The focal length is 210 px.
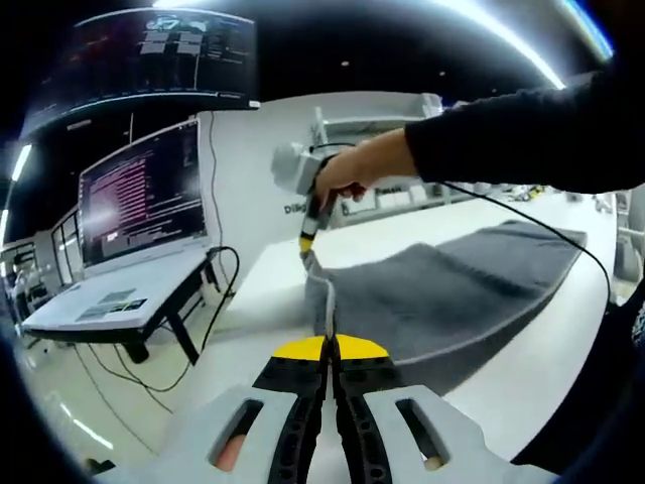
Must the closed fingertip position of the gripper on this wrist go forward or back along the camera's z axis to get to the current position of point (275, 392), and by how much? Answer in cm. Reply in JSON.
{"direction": "back", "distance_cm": 6.4}

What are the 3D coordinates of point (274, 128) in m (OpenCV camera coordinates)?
(-0.714, -1.557, 2.620)

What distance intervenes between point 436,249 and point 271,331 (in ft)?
1.27

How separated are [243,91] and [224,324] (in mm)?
492

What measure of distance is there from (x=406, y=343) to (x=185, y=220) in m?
0.36

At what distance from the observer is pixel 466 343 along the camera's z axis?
16.2cm

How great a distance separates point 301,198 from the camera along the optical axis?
280.6cm

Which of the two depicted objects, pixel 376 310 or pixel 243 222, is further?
pixel 243 222

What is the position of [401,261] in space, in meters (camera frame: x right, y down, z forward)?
(0.160, 0.043, 0.435)

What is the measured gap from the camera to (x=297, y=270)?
0.55 meters

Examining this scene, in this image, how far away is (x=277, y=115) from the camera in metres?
2.61

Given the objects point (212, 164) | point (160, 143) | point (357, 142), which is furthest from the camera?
point (357, 142)

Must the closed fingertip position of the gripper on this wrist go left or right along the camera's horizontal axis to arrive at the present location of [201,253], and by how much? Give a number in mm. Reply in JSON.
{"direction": "left", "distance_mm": 180}

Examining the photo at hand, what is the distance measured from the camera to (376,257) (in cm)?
51.6

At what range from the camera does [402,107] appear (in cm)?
294.7

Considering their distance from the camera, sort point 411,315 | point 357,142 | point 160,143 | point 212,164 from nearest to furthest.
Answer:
point 411,315, point 160,143, point 212,164, point 357,142

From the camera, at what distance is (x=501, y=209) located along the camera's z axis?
75.7cm

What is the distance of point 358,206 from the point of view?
2.60m

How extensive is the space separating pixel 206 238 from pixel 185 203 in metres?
0.07

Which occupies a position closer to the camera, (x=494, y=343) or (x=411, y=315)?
(x=494, y=343)

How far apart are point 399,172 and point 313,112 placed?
9.966 ft

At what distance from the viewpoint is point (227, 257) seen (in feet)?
8.44

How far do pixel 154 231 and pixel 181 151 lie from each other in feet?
0.49

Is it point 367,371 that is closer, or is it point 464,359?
point 367,371

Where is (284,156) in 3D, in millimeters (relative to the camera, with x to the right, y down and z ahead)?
(-61, -125, 297)

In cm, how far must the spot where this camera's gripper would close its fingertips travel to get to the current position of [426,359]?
12.1

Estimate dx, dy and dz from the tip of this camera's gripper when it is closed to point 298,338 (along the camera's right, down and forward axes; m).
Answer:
(-0.032, 0.072, 0.126)
